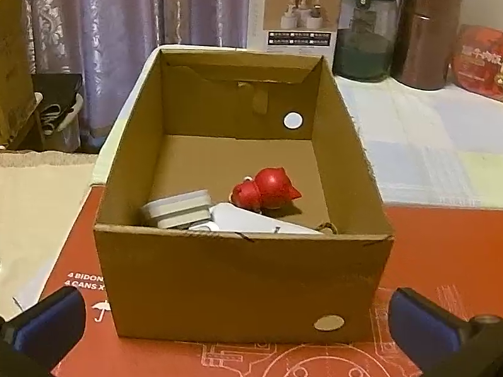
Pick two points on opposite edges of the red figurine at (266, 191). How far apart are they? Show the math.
True size ~ 6.4 cm
Edges: (238, 206), (289, 179)
Size in pixels = sqrt((289 - 238)**2 + (206 - 179)**2) = 58 px
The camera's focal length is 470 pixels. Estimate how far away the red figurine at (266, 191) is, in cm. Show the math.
Depth = focal length * true size / size in pixels = 470 * 6.4 / 58 = 51.9 cm
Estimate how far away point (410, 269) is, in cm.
46.9
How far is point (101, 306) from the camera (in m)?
0.416
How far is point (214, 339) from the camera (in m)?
0.385
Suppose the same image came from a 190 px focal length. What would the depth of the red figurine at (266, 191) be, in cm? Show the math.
Depth = focal length * true size / size in pixels = 190 * 6.4 / 58 = 21.0 cm
